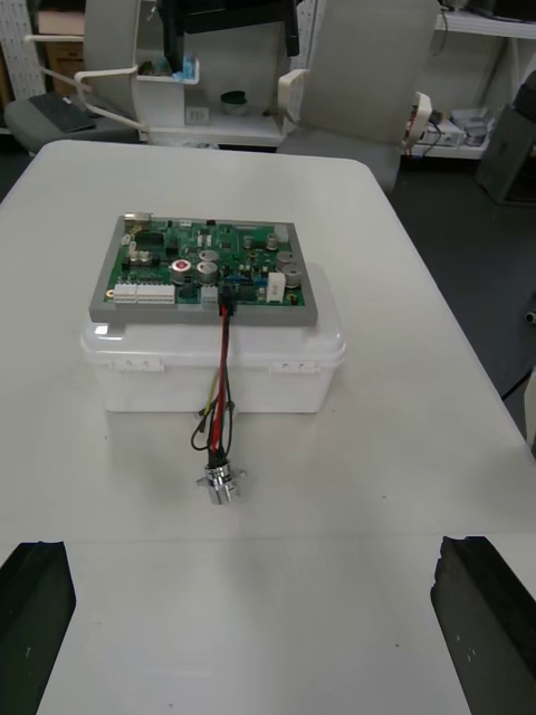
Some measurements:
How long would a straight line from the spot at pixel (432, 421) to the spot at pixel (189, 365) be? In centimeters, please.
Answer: 29.2
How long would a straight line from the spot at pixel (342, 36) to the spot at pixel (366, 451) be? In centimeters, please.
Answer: 168.6
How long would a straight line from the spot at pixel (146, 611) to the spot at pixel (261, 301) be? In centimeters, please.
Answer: 27.0
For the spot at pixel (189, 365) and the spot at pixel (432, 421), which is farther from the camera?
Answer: spot at pixel (432, 421)
